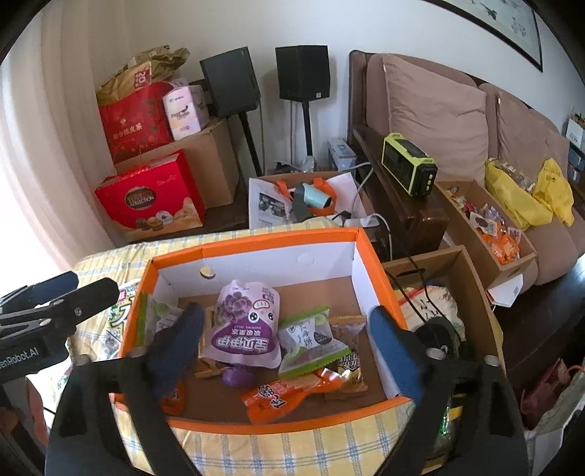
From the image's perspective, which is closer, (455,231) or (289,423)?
(289,423)

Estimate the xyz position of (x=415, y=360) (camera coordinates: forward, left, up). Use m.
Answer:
(0.062, -0.046, -0.042)

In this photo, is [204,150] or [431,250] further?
[204,150]

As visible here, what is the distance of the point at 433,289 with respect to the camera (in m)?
0.378

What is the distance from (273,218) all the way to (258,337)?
0.450 meters

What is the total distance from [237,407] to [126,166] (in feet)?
2.407

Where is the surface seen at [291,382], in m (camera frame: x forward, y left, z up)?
(0.164, -0.004, -0.117)

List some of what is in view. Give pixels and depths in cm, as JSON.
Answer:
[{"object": "orange box", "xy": [256, 242], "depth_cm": 24.0}]

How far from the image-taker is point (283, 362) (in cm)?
18.6

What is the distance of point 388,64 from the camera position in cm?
54.4

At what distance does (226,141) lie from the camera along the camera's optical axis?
0.710 m

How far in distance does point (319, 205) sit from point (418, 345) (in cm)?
59.2

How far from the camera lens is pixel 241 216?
2.264 ft

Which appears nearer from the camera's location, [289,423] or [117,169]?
[289,423]

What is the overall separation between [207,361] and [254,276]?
0.374 feet

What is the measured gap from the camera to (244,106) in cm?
62.0

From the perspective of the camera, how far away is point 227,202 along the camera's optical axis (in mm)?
737

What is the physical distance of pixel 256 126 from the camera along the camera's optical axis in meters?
0.865
